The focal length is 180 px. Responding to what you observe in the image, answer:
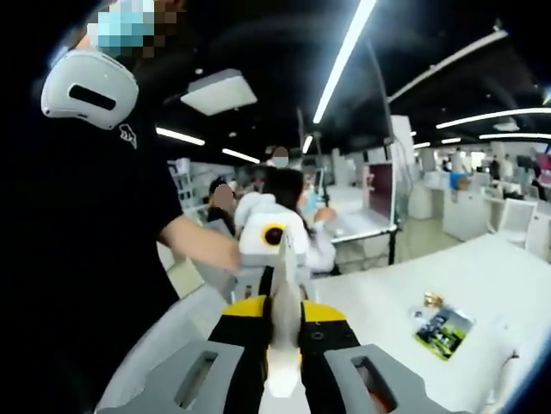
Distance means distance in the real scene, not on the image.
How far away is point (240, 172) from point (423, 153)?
540.8cm

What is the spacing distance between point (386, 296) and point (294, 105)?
391.3 centimetres

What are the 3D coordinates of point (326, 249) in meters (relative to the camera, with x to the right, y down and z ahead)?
(0.175, 0.146, 0.781)

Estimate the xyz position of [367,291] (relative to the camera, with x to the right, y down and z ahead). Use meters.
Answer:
(0.243, 0.229, 0.482)

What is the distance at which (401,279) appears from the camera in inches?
19.23

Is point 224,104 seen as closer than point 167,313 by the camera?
No

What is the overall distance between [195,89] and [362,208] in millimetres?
2568

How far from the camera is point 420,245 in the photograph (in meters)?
2.121

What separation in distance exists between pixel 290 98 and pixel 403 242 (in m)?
3.277

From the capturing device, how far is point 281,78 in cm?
233.2

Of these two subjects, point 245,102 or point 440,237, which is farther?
point 245,102

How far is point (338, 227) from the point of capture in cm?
73.7

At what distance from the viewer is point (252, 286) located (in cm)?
18.9

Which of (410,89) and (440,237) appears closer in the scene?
(440,237)

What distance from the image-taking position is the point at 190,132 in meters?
3.839

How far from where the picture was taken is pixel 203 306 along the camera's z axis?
0.282m

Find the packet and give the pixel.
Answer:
(442, 328)

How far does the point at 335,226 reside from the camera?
0.753 meters
